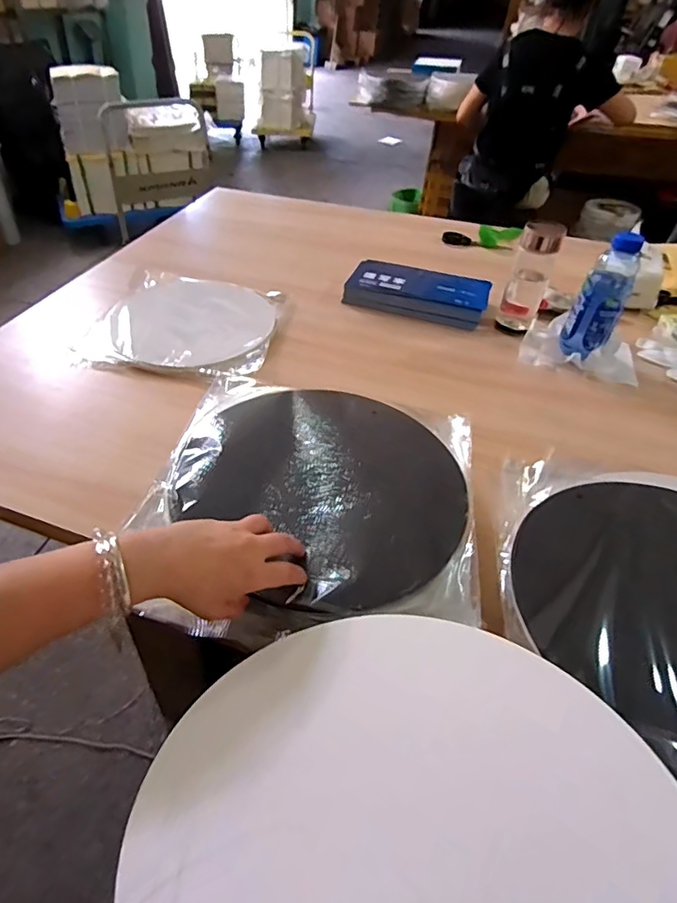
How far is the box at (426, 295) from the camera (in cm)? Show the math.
Endpoints: (345, 281), (487, 308)
Real size ≈ 28.2 cm
Apparent size = √((487 − 345)² + (308 − 281)²) = 145 px
Focal length ≈ 520 px
Distance = focal length × real size / apparent size = 520 × 28.2 / 145 = 101.1 cm
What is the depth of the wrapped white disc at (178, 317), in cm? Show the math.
Endpoints: (73, 351), (284, 301)
Real size ≈ 40.0 cm
Apparent size = √((284 − 73)² + (351 − 301)²) = 217 px
Distance = focal length × real size / apparent size = 520 × 40.0 / 217 = 95.9 cm
